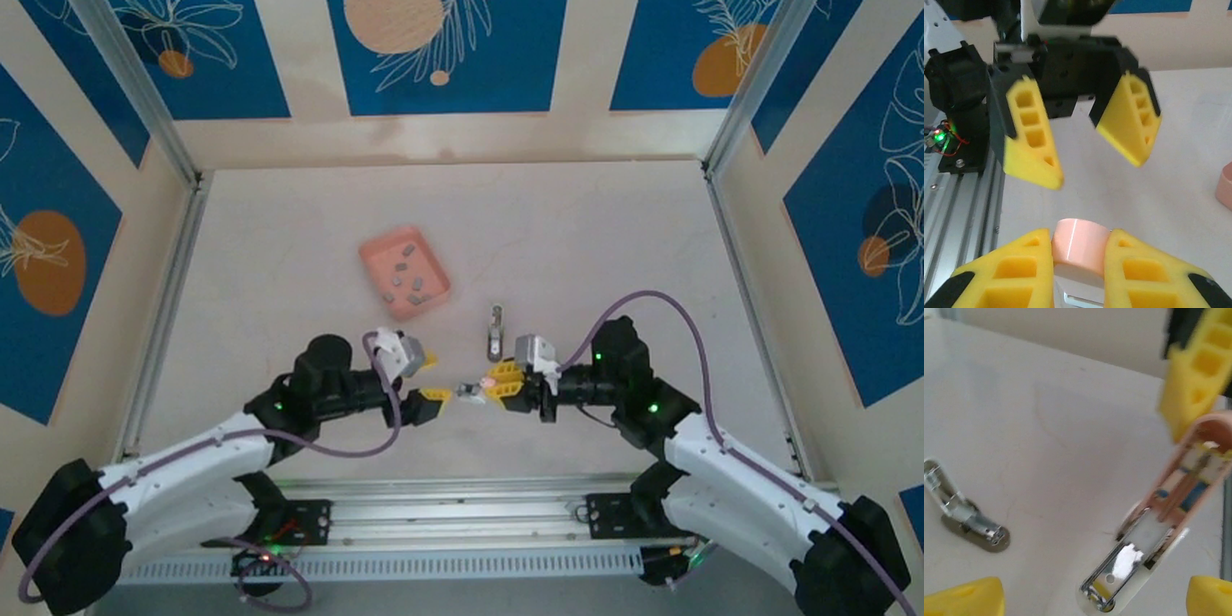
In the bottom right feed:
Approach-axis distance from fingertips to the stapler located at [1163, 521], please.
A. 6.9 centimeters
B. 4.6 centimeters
B. 4.6 centimeters
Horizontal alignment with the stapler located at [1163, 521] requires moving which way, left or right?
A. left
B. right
B. right
